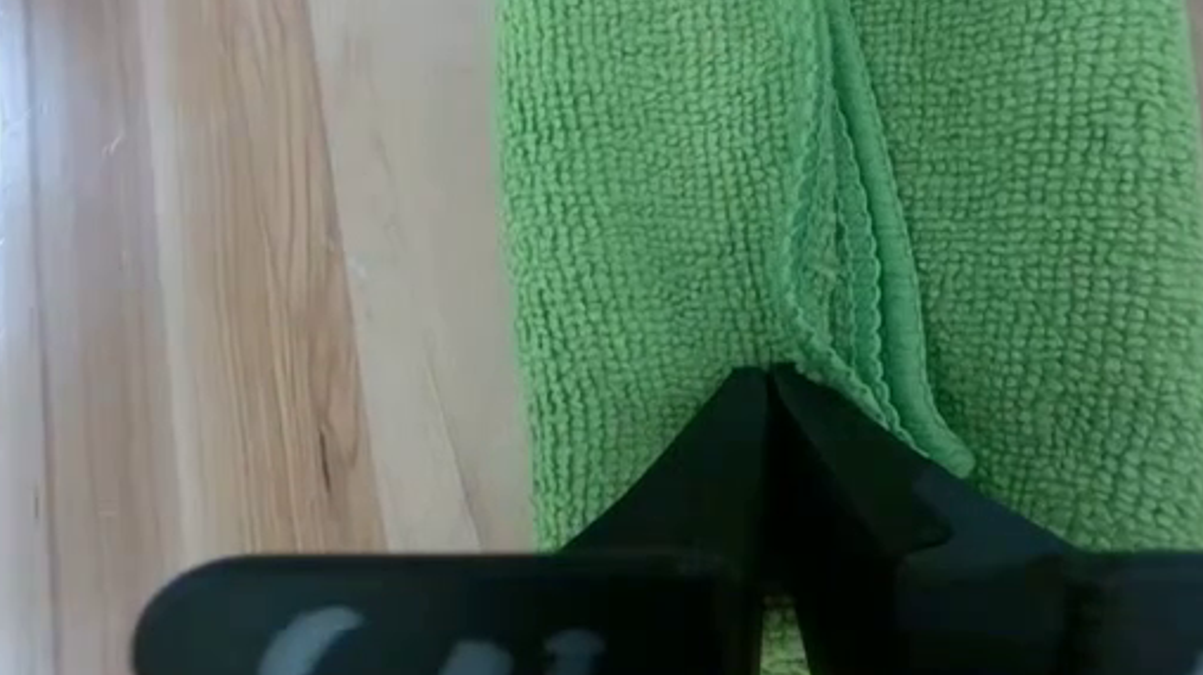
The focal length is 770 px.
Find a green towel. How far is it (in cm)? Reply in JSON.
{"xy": [851, 129], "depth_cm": 10.9}
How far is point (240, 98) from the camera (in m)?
0.145
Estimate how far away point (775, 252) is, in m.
0.104
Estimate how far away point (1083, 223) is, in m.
0.097
